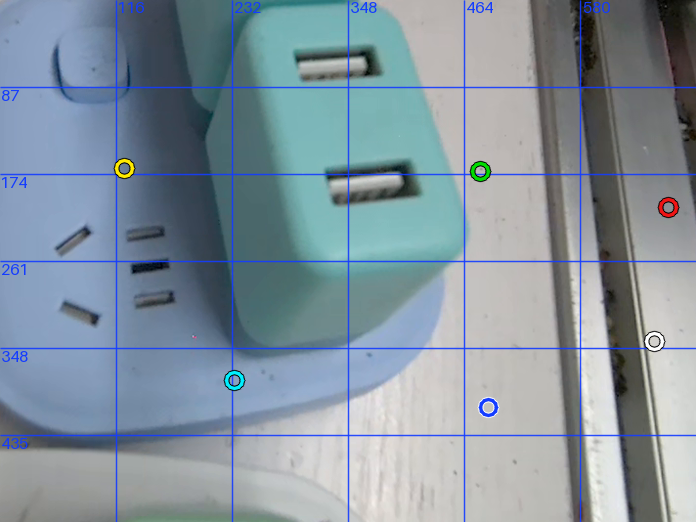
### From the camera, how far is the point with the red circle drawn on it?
About 20.7 cm

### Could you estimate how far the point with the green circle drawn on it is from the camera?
About 19.3 cm

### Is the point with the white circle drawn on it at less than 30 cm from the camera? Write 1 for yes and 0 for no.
1

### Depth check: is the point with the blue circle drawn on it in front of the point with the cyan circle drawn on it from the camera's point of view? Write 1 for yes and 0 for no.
0

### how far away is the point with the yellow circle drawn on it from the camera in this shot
About 12.5 cm

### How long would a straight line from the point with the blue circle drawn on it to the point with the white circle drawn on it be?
About 4.9 cm

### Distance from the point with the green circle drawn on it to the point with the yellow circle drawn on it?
About 10.4 cm

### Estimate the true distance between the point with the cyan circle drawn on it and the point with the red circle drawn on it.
About 14.2 cm

